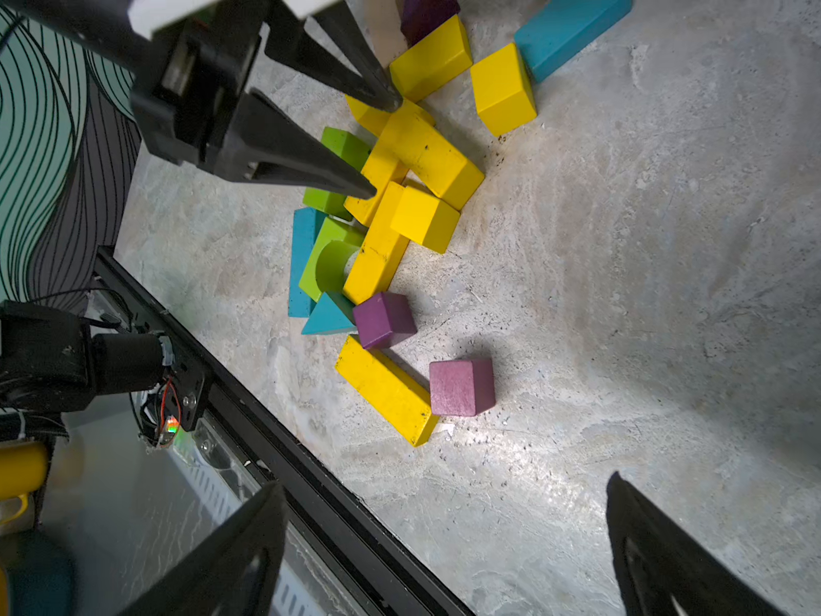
What is the projected distance from the fingertips to the small yellow block at (502, 86) along the approach direction?
Answer:
0.178 m
How much reach is still needed along the approach axis to get level with the yellow cube at (427, 219)?
Answer:
0.162 m
The distance from the gripper fingertips to the bright yellow wooden block at (383, 383) is what?
Answer:
0.158 m
The yellow cube at (427, 219): lateral and vertical shift needed to align the TCP?
Answer:
left: 0.008 m, up: 0.033 m
How far to the side of the end effector does the small yellow block at (502, 86) lie?
Answer:
right: 0.037 m
